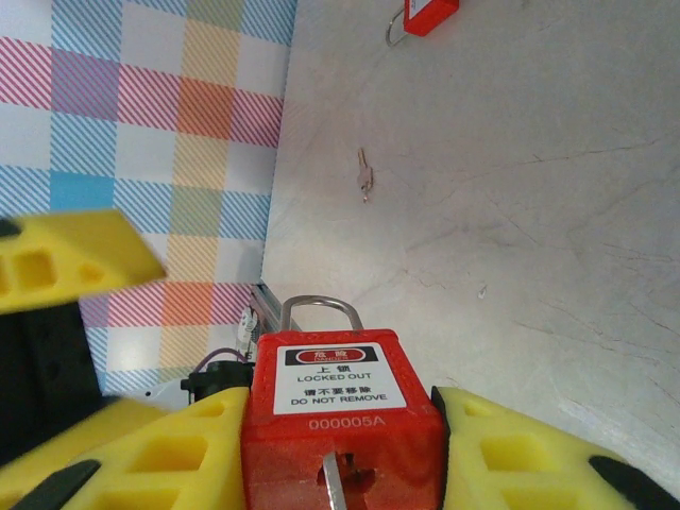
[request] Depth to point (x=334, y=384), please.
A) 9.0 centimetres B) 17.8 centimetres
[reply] A)
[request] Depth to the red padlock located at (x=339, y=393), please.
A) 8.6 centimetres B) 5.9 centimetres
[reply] A)
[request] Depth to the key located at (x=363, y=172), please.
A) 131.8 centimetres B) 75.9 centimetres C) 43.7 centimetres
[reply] C)
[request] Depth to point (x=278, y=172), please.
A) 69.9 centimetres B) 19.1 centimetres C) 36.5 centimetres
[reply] A)
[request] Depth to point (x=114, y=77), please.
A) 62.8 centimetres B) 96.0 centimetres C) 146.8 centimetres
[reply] A)
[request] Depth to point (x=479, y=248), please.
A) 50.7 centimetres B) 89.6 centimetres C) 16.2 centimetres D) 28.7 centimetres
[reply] D)
